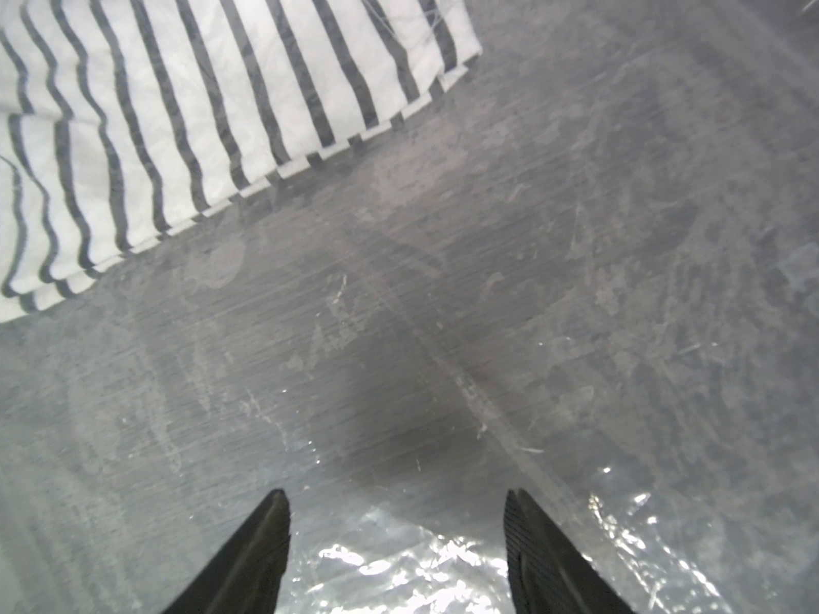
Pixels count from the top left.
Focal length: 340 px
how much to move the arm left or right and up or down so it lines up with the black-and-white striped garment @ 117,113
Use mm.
Left 131mm; up 92mm
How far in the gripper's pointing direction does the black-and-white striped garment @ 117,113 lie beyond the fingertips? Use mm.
110mm
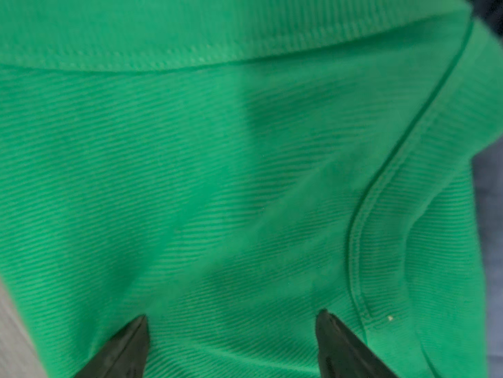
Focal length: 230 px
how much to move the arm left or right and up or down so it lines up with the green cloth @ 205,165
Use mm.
Left 7mm; up 62mm
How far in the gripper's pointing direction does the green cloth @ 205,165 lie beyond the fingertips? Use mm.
15mm
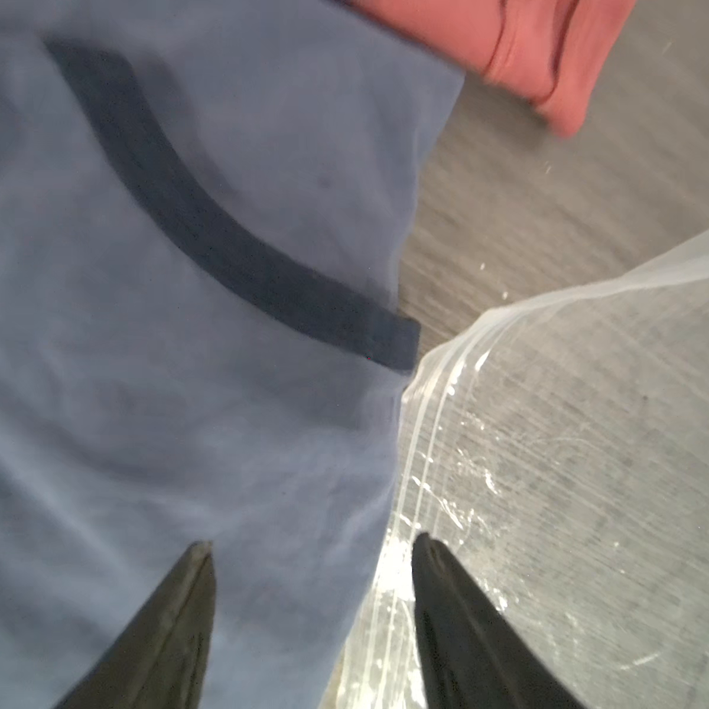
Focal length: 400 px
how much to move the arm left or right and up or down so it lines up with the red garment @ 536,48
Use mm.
Right 81mm; up 113mm
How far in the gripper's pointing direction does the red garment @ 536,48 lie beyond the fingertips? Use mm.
103mm
